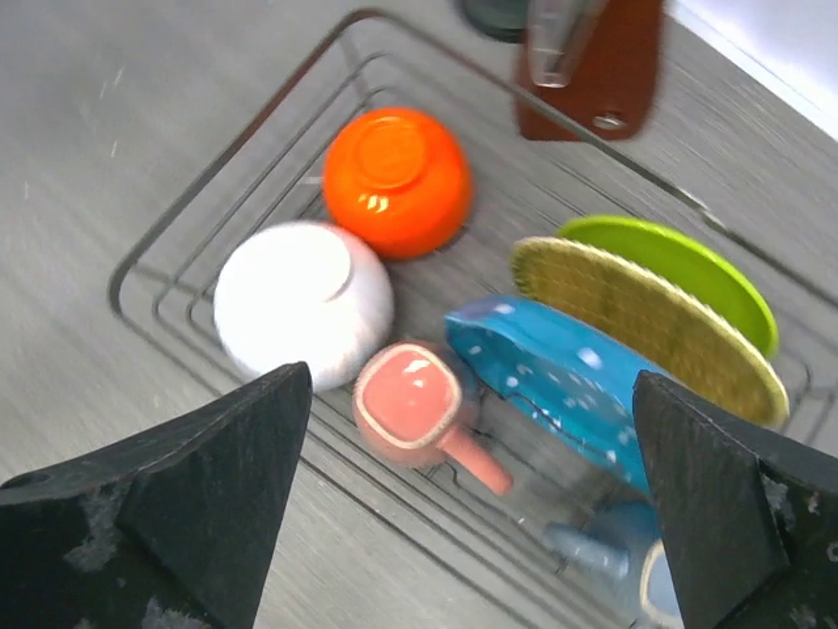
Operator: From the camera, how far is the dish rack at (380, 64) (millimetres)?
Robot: Roughly 476 mm
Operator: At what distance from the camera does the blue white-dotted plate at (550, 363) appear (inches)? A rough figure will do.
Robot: Roughly 11 in
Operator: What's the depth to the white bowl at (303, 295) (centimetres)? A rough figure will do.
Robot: Roughly 33 cm
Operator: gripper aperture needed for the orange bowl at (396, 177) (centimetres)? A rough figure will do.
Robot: Roughly 10 cm
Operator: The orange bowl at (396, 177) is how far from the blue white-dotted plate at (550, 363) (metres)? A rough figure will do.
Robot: Roughly 0.17 m
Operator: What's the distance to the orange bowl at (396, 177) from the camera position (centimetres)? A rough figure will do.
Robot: Roughly 37 cm
